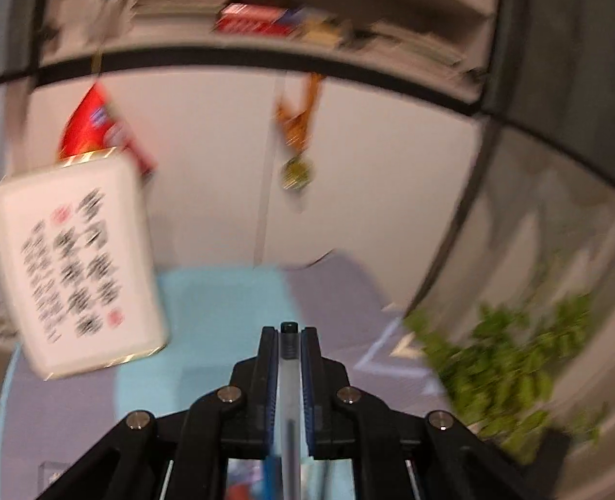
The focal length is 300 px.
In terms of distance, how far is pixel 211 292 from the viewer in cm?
42.5

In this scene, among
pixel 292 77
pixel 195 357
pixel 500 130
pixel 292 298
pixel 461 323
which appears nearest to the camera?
pixel 195 357

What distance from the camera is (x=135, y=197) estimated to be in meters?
0.281

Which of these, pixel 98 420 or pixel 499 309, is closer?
pixel 98 420

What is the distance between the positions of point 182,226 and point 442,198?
0.656 m

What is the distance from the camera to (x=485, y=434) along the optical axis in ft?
1.562

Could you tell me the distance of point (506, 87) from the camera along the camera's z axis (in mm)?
548

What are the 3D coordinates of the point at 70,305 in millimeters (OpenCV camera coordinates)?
(-263, 59, 249)

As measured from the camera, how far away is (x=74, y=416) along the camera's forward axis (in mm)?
213

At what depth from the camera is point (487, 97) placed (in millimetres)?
584

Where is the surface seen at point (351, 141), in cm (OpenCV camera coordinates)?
(9.4, -22.8, 59.2)

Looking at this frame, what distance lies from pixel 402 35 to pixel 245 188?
0.545 metres

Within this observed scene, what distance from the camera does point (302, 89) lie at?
50.5cm

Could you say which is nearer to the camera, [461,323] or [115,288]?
[115,288]

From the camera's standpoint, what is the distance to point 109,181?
0.262 metres

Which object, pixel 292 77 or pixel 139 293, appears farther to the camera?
pixel 292 77

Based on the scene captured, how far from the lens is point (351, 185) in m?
0.653

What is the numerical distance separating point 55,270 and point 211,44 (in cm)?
45.7

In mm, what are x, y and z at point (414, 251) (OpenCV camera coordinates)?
(311, 2, 826)

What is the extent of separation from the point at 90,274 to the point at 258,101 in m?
0.411

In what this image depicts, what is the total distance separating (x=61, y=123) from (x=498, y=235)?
110.0 cm

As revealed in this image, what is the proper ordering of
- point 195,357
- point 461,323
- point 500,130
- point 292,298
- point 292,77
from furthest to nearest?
point 461,323, point 500,130, point 292,77, point 292,298, point 195,357

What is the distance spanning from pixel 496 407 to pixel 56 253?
816mm
